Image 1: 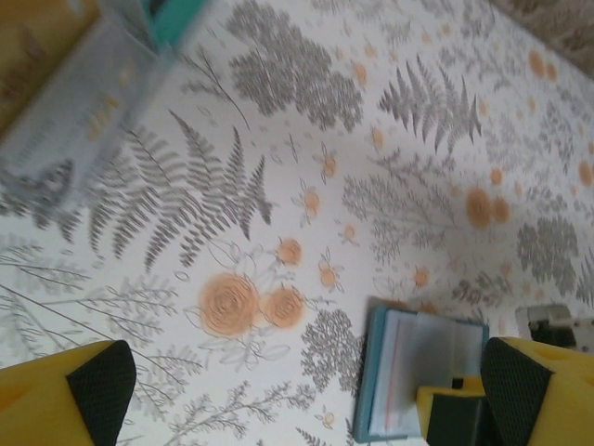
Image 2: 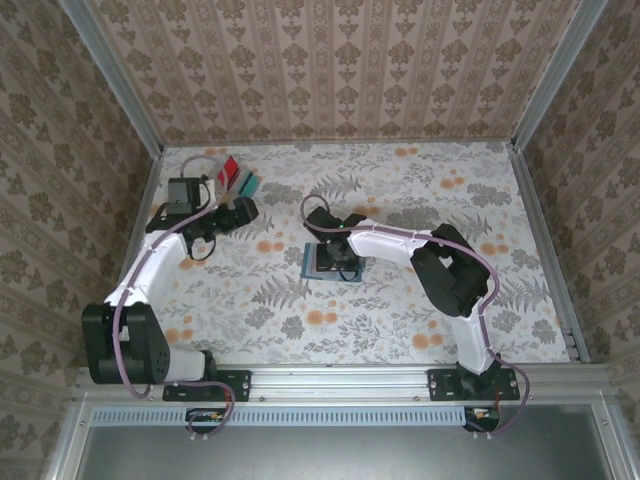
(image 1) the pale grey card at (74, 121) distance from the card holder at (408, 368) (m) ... 0.29
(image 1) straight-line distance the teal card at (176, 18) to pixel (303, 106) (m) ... 0.11
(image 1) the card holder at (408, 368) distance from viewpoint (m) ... 0.30
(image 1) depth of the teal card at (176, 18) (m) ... 0.21
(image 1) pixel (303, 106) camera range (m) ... 0.29
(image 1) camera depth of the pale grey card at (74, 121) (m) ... 0.17
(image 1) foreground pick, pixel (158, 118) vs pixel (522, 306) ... pixel (158, 118)
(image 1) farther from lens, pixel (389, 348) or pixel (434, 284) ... pixel (434, 284)
